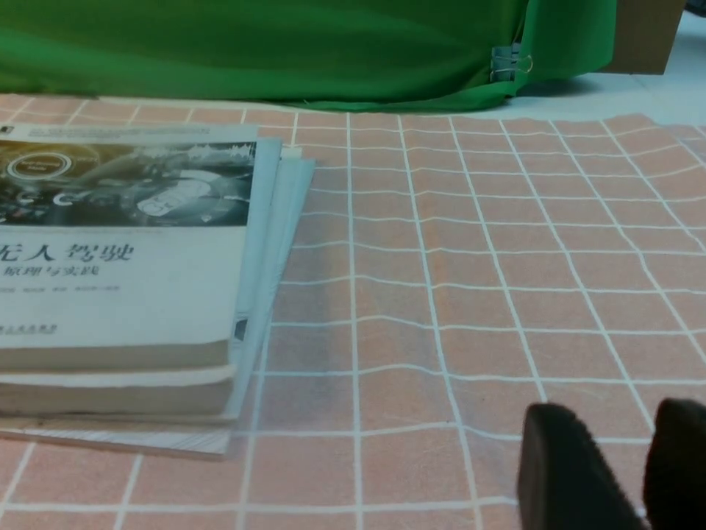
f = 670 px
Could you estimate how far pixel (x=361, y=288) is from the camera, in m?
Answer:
0.344 m
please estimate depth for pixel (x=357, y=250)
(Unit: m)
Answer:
0.374 m
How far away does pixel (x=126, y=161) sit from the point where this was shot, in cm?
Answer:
37.3 cm
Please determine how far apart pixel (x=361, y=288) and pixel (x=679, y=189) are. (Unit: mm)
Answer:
241 mm
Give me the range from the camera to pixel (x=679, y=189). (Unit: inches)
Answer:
17.3 in
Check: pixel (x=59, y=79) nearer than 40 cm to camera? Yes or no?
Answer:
no
